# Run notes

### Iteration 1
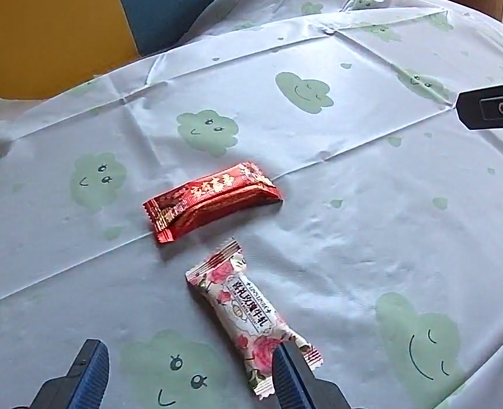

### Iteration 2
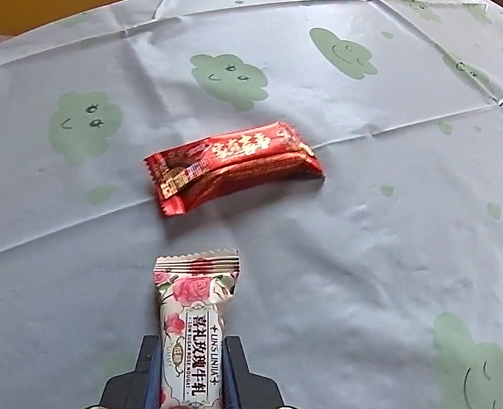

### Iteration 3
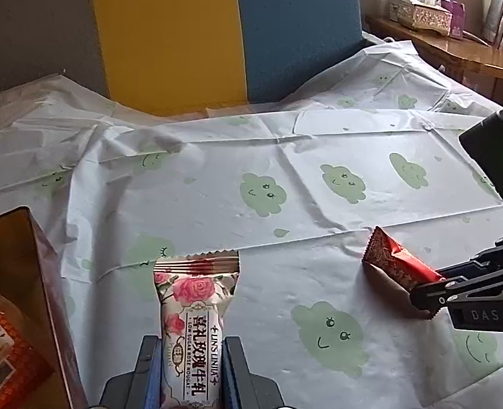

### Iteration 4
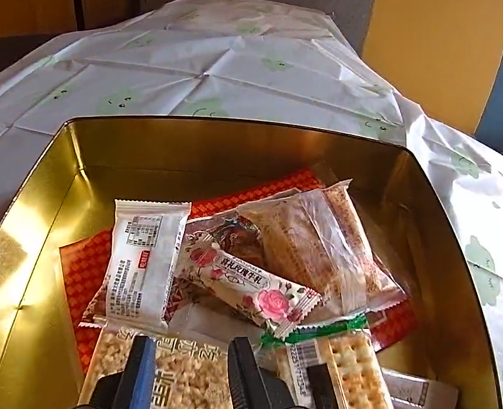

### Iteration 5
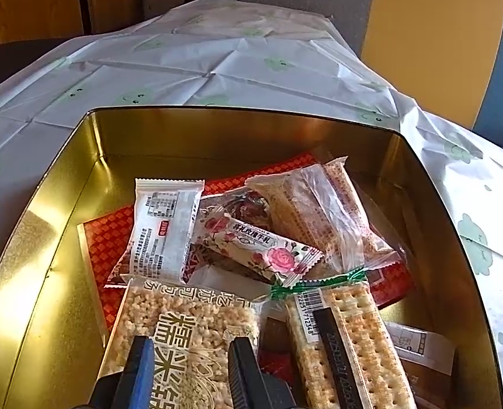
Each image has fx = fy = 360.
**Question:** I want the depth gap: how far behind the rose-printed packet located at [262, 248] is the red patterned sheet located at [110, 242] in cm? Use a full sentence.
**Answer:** The offset in depth of the red patterned sheet located at [110, 242] relative to the rose-printed packet located at [262, 248] is 3.1 cm.

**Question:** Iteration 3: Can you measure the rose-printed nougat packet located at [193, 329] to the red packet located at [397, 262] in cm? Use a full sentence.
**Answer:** The red packet located at [397, 262] lies at a distance from the rose-printed nougat packet located at [193, 329] of about 19.4 cm.

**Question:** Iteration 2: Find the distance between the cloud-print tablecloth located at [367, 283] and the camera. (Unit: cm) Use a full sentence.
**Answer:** The range from the camera to the cloud-print tablecloth located at [367, 283] is 14.3 cm.

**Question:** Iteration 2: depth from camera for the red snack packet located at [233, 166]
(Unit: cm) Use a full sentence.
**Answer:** The scene depth at the red snack packet located at [233, 166] is 15.5 cm.

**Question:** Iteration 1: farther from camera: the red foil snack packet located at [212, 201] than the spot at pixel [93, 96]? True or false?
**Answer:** False.

